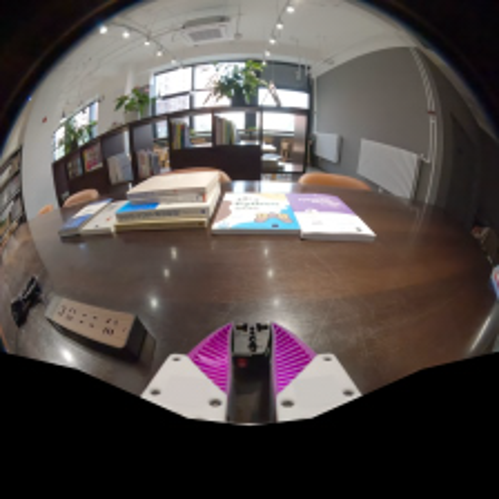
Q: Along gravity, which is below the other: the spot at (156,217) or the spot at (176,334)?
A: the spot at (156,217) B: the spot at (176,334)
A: B
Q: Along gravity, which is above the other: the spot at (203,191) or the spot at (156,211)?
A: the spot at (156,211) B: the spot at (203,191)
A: B
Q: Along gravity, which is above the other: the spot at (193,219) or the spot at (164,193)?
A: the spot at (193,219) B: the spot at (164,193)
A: B
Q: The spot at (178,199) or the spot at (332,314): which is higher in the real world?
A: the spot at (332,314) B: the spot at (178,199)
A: B
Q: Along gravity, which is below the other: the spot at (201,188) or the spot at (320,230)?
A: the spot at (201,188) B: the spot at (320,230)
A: B
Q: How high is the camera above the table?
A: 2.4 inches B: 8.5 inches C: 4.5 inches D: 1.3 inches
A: B
